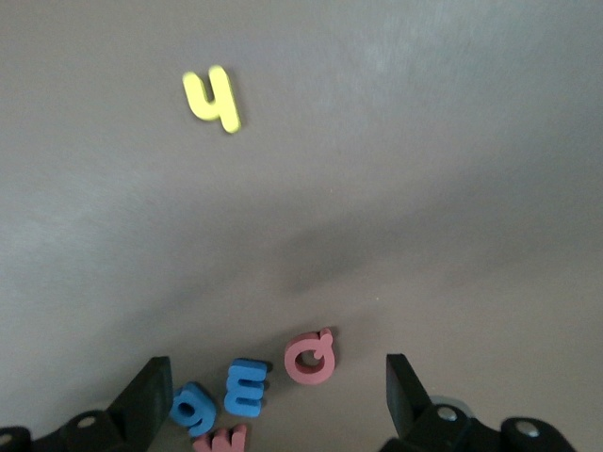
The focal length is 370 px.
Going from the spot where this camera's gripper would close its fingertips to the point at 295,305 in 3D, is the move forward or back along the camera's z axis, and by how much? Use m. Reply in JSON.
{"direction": "forward", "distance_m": 0.065}

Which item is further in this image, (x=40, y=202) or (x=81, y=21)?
(x=40, y=202)

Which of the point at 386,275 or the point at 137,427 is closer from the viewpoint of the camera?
the point at 137,427

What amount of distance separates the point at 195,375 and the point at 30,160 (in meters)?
0.164

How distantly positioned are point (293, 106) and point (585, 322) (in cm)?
23.2

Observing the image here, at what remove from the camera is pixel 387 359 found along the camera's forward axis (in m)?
0.143

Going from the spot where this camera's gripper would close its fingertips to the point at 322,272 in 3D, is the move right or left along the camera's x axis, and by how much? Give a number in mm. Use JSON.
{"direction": "right", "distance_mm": 23}

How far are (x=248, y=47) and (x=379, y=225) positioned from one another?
124 mm

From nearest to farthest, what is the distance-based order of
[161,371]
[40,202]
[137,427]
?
[137,427] < [161,371] < [40,202]

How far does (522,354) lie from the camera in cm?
24.0

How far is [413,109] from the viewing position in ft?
0.672

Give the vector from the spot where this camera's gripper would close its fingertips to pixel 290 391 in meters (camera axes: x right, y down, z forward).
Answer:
(0.002, 0.050, 0.079)

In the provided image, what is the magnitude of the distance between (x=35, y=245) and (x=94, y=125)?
83mm

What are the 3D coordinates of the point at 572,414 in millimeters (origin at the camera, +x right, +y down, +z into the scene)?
(186, 130, 251)

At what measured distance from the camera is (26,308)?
227 mm

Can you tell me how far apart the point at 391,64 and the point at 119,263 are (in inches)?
7.75

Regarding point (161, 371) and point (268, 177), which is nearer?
point (161, 371)

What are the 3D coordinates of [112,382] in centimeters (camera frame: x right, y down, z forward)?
(-12.7, 10.3, 23.9)

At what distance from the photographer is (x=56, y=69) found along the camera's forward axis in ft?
0.647

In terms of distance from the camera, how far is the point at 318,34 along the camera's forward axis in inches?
7.70

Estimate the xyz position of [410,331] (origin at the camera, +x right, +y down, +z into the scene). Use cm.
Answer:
(6.9, 6.7, 23.4)

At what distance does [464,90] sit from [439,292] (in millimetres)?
120

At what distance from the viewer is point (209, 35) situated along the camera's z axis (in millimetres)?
195

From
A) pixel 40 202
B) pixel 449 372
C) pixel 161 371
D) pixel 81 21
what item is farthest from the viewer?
pixel 449 372

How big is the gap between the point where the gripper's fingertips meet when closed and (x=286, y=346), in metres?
0.072

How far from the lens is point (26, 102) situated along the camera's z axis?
201 millimetres

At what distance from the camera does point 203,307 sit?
9.00 inches
